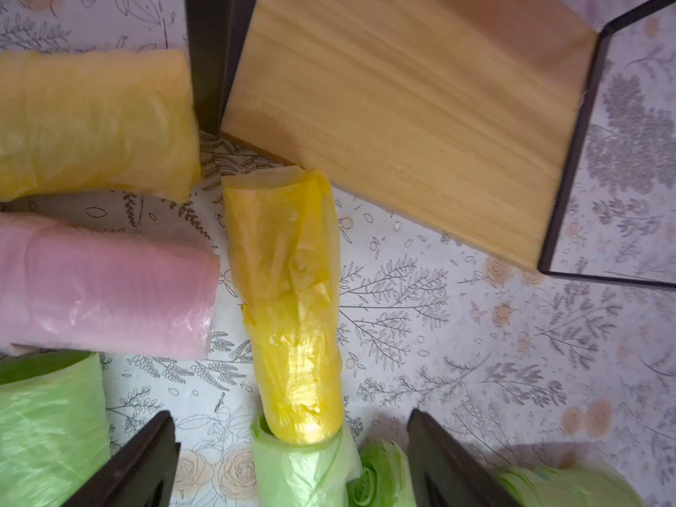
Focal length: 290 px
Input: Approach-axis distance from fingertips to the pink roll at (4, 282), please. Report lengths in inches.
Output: 1.6 inches
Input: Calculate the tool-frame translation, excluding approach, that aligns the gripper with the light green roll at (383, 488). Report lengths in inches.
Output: right by 2.2 inches and down by 4.6 inches
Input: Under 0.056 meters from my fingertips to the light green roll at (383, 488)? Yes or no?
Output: no
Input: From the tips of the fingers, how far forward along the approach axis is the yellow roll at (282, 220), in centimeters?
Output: 7.0 centimeters
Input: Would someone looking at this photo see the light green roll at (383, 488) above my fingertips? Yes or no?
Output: no
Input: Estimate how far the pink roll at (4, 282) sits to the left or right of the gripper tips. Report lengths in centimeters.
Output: left by 12.1 centimeters
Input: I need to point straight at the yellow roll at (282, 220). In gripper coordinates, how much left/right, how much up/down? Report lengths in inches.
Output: left by 0.3 inches and up by 1.5 inches
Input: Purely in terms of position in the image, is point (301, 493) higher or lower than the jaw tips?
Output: lower
